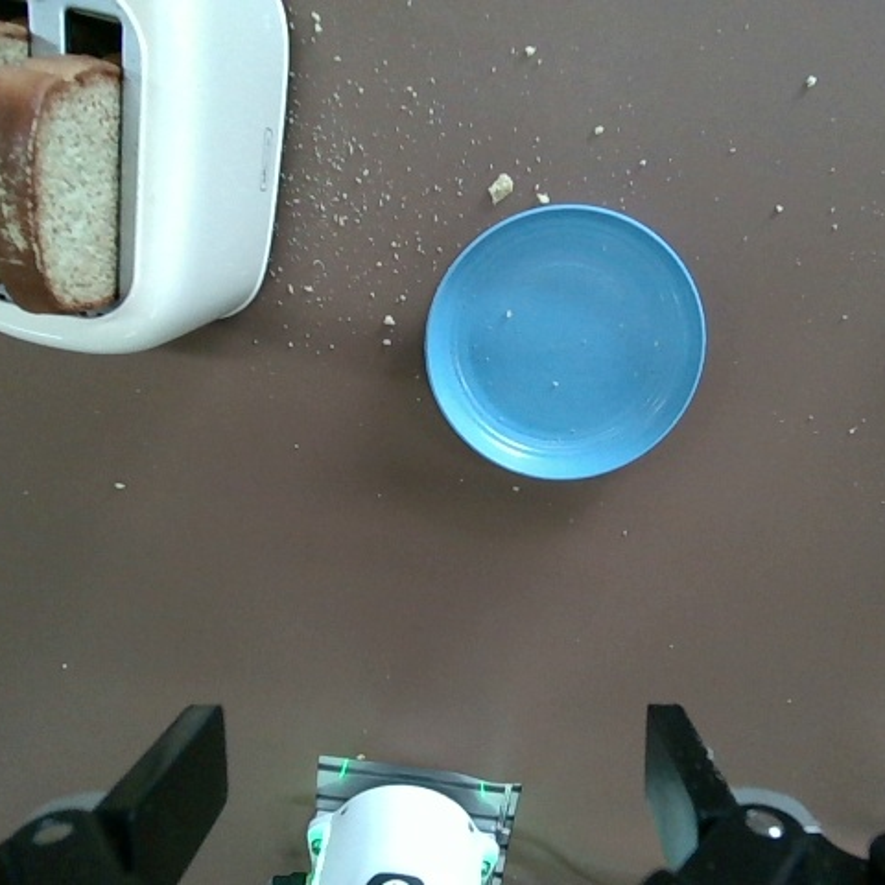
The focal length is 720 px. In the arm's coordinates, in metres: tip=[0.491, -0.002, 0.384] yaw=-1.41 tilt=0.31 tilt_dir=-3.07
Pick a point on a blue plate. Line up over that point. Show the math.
Blue plate: pixel (565, 345)
Spot straight below the gripper: (482, 333)
Error right in the image ≈ 0.060 m
Error up in the image ≈ -0.011 m
Image right, in the arm's axes = (cos(yaw), sin(yaw)) = (cos(-1.41), sin(-1.41)) = (0.160, -0.987)
Image up, in the arm's axes = (-sin(yaw), cos(yaw)) = (0.987, 0.160)
Move = error right × image right + error up × image up = 0.060 × (0.160, -0.987) + (-0.011) × (0.987, 0.160) = (-0.001, -0.061) m
Target = tip + move = (0.491, -0.002) + (-0.001, -0.061) = (0.490, -0.063) m
Distance to move = √((-0.001)² + (-0.061)²) = 0.061 m
Already lined up (within 0.02 m)? 0.061 ≥ 0.02, so no
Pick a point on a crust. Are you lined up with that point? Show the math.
Crust: pixel (21, 91)
Spot straight below the gripper: (482, 333)
Error right in the image ≈ -0.165 m
Error up in the image ≈ 0.146 m
Image right, in the arm's axes = (cos(yaw), sin(yaw)) = (cos(-1.41), sin(-1.41)) = (0.160, -0.987)
Image up, in the arm's axes = (-sin(yaw), cos(yaw)) = (0.987, 0.160)
Move = error right × image right + error up × image up = -0.165 × (0.160, -0.987) + 0.146 × (0.987, 0.160) = (0.118, 0.186) m
Target = tip + move = (0.491, -0.002) + (0.118, 0.186) = (0.609, 0.184) m
Distance to move = √(0.118² + 0.186²) = 0.220 m
Lined up (within 0.02 m)? 0.220 ≥ 0.02, so no
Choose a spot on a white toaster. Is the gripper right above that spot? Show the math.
White toaster: pixel (205, 63)
Spot straight below the gripper: (482, 333)
Error right in the image ≈ -0.124 m
Error up in the image ≈ 0.164 m
Image right, in the arm's axes = (cos(yaw), sin(yaw)) = (cos(-1.41), sin(-1.41)) = (0.160, -0.987)
Image up, in the arm's axes = (-sin(yaw), cos(yaw)) = (0.987, 0.160)
Move = error right × image right + error up × image up = -0.124 × (0.160, -0.987) + 0.164 × (0.987, 0.160) = (0.142, 0.149) m
Target = tip + move = (0.491, -0.002) + (0.142, 0.149) = (0.633, 0.147) m
Distance to move = √(0.142² + 0.149²) = 0.206 m
Lined up (within 0.02 m)? 0.206 ≥ 0.02, so no
